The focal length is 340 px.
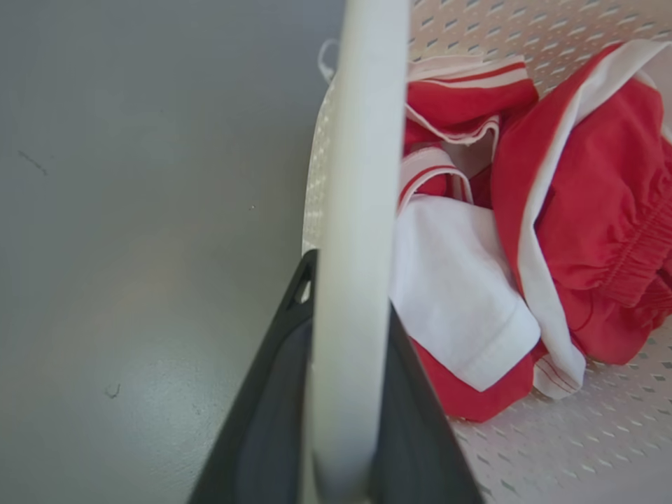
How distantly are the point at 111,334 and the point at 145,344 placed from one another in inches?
0.84

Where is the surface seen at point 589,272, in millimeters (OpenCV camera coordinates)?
(116, 9, 157)

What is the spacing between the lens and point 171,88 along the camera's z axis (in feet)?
0.67

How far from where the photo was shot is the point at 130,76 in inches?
7.66

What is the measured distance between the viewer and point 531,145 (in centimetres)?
15.3

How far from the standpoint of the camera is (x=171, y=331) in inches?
8.68

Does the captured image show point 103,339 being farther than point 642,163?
Yes

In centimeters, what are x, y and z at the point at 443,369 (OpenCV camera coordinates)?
(5.8, 6.4, 18.9)

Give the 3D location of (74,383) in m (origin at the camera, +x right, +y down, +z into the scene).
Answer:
(-0.165, 0.083, 0.206)

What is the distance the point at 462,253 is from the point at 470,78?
9.0 cm

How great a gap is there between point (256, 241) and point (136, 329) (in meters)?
0.10

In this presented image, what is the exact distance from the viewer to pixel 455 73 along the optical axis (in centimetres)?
17.4

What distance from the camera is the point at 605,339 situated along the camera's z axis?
0.672 feet

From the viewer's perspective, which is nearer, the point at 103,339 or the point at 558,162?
the point at 558,162

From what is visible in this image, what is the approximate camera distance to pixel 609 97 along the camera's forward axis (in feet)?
0.47

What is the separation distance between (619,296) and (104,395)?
0.961 feet

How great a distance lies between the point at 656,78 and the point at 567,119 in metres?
0.04

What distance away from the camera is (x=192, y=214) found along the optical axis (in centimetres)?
21.7

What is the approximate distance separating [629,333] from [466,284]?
0.13 m

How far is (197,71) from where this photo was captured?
206 mm
